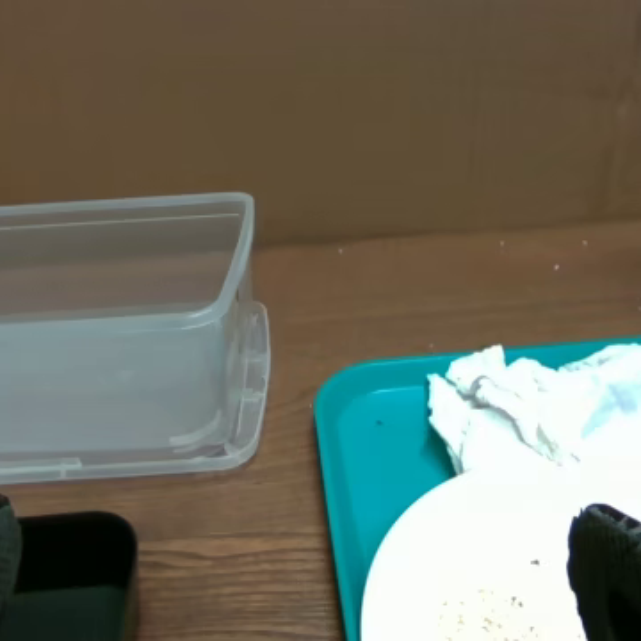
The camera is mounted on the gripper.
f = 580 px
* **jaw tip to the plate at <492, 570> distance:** 8 inches.
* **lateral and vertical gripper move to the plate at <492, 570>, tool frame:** Right by 3 inches and down by 5 inches.
